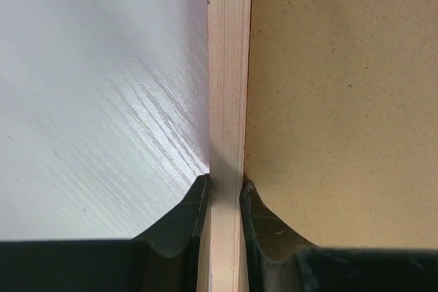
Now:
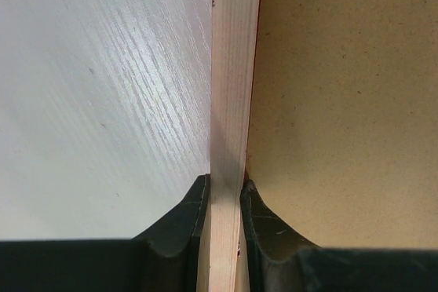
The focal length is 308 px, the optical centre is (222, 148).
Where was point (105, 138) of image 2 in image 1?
hidden
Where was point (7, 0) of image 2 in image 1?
[17, 180]
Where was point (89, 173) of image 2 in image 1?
hidden
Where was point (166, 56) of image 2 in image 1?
[132, 190]
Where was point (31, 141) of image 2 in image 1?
hidden
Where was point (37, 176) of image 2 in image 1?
hidden
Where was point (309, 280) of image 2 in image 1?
on the gripper
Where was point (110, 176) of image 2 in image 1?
hidden
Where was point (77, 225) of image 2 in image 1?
out of view
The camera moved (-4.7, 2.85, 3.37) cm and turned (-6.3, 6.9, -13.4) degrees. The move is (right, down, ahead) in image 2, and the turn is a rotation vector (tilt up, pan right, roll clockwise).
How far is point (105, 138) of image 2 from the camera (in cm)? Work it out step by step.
In image 1: hidden, so can't triangulate
Estimated depth ≈ 15.0 cm
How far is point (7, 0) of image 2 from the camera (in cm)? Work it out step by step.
In image 1: (17, 180)
Lens distortion: small
Without the rotation = (17, 180) rotated by (6.3, -6.9, 13.4) degrees = (-40, 90)
Parallax in y = 90 − 0 = 90 px
Pixels from centre = 90 − 148 = -58 px
Depth = (focal length × move down − pixels from centre × move ahead) ÷ parallax = (308 × 2.85 − (-58) × 3.37) ÷ 90 = (877.8 − (-195.46)) ÷ 90 = 1073.26 ÷ 90 = 11.9 cm
